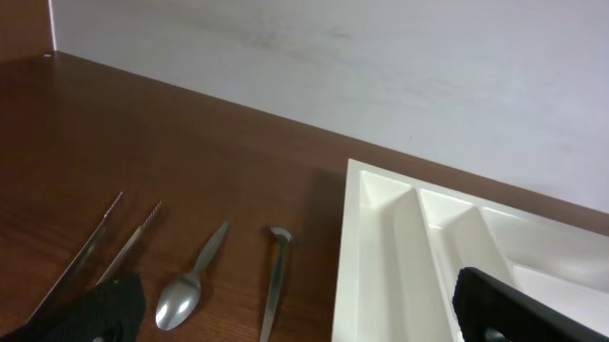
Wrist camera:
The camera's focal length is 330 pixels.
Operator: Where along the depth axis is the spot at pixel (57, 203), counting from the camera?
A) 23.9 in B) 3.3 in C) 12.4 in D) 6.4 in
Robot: C) 12.4 in
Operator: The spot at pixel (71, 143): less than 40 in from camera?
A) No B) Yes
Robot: B) Yes
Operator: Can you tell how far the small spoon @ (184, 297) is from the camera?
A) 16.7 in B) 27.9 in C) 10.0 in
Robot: C) 10.0 in
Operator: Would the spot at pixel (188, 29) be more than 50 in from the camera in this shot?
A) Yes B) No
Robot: B) No
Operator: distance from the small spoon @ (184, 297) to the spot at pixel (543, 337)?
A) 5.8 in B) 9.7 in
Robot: B) 9.7 in
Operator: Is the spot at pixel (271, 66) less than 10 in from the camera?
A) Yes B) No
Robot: B) No
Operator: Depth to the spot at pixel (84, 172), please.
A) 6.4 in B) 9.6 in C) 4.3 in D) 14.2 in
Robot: D) 14.2 in
